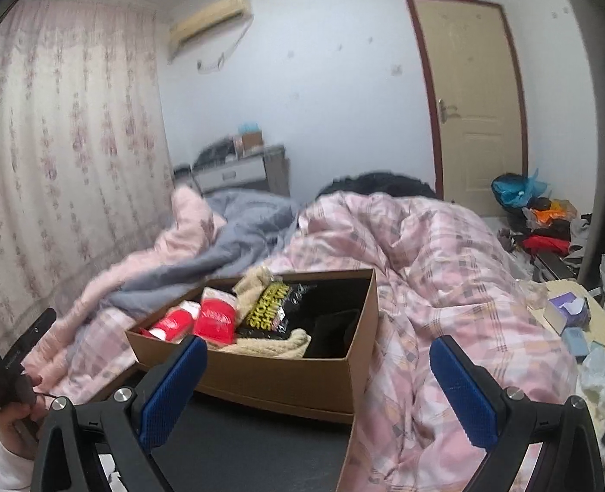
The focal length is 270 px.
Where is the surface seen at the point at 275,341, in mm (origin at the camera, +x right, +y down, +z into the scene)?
(-33, 111, 299)

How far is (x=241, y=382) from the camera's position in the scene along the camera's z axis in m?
0.23

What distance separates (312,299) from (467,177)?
207.8 cm

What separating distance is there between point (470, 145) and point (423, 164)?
44.4cm

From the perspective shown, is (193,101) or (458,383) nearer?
(458,383)

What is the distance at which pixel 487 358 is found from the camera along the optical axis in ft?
0.75

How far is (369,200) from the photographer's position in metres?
0.64

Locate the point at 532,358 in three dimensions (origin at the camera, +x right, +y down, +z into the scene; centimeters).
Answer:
(24.0, 11.4, 18.1)

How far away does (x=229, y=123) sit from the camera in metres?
2.13

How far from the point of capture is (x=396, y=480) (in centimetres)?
17.2

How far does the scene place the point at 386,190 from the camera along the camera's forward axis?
3.222 feet

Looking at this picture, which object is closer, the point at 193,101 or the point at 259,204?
the point at 259,204

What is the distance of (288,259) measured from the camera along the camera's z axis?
562 mm

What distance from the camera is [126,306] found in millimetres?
458

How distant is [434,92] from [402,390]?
2.13 meters

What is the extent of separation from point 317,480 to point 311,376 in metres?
0.10

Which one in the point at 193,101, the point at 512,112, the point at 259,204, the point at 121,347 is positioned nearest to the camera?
the point at 121,347

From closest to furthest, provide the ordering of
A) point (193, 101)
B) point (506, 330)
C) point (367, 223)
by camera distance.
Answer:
point (506, 330), point (367, 223), point (193, 101)

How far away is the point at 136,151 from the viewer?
162.9 cm

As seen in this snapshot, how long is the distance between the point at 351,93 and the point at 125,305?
203.4 cm

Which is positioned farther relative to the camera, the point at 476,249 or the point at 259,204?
the point at 259,204

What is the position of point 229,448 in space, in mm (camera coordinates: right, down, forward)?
(-74, 192, 194)

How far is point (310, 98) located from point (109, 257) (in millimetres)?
1870
